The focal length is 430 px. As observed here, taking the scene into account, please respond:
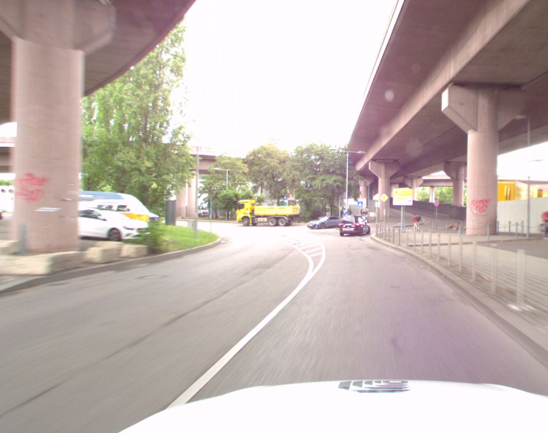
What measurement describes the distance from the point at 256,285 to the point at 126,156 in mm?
41950

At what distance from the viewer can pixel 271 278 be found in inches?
448

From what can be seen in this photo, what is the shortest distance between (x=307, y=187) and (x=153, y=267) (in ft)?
165

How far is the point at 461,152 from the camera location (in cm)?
6313

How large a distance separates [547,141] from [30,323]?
5372cm

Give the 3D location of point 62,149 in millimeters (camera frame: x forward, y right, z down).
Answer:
(17119, -7123, -2319)

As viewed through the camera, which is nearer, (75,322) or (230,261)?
(75,322)

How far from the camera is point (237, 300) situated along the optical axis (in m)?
8.48

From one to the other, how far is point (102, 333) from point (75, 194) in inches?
487

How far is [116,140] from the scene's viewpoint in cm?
5069

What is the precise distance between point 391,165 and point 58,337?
71403 mm

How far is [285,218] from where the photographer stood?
181 ft

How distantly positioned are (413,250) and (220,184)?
194ft

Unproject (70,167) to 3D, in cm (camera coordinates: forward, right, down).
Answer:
(1741, -699, -175)

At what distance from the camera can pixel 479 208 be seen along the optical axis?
2567 cm

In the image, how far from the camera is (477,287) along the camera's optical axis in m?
7.93

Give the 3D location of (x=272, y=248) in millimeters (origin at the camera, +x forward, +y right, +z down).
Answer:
(23396, 149, 1677)

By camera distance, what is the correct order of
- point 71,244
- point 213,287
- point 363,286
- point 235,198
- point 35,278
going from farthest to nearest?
point 235,198 > point 71,244 > point 35,278 > point 213,287 > point 363,286

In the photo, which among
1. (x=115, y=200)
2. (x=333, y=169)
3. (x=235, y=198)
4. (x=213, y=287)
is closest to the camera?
(x=213, y=287)

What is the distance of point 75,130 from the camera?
17.6 m

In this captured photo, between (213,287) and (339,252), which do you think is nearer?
(213,287)

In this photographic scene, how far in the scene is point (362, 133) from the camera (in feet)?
204

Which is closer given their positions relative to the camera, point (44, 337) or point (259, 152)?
point (44, 337)
